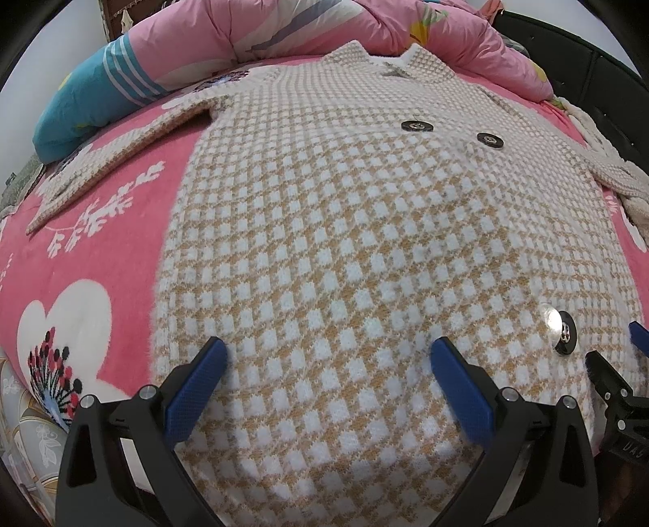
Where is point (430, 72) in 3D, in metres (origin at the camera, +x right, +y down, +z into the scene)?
(0.171, -0.324, 0.279)

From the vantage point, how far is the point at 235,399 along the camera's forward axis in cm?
9.4

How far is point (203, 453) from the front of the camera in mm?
75

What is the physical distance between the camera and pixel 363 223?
120mm

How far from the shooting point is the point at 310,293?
4.39 inches

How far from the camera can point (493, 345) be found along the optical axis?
0.301 ft

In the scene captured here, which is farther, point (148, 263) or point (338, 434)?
point (148, 263)

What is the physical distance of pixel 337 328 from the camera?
102mm

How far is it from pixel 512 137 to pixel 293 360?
0.30m

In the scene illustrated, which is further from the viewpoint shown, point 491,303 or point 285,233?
point 285,233

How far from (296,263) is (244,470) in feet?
0.33

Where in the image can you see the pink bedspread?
(102,227)

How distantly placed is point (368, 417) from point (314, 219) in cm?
9.8

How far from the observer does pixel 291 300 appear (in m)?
0.11

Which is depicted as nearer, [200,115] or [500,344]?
[500,344]

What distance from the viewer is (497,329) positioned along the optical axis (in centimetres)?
9.5

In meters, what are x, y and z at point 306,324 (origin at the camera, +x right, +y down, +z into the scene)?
(-0.008, 0.023, 0.106)
